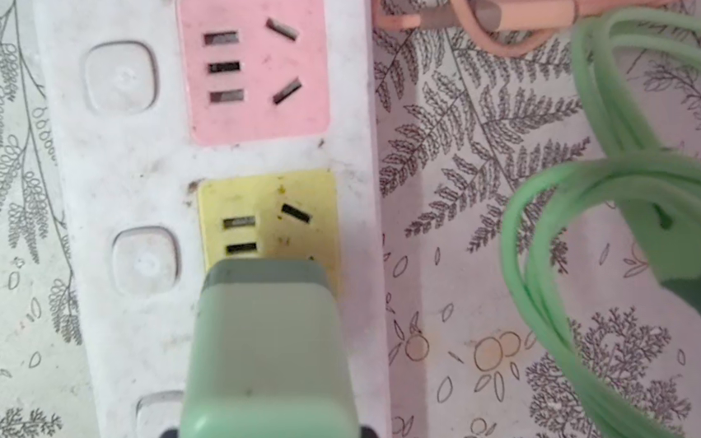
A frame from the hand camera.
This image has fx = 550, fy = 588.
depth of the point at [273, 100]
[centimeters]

About 12.9 centimeters.

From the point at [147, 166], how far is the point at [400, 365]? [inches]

About 4.2 inches.

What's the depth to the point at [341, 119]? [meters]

About 0.133 meters.

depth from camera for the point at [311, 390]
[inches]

About 3.2 inches.

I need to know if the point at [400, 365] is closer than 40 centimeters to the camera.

Yes.

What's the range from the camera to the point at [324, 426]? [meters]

About 0.078 meters.

